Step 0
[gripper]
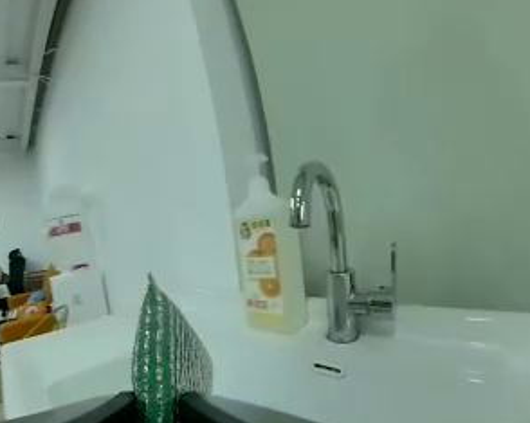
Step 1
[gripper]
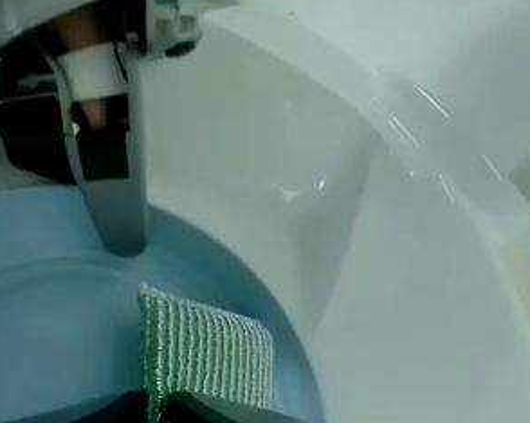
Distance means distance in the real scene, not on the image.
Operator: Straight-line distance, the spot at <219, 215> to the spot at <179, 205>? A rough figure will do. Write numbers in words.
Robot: three centimetres
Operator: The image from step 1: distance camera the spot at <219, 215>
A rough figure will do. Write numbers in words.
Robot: twenty-two centimetres
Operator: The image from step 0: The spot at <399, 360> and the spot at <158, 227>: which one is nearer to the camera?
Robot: the spot at <399, 360>
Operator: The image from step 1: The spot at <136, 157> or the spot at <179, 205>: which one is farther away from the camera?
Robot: the spot at <179, 205>
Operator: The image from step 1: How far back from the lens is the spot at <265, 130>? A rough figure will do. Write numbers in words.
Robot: twenty-two centimetres
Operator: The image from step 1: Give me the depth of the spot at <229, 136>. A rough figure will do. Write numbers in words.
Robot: twenty-one centimetres
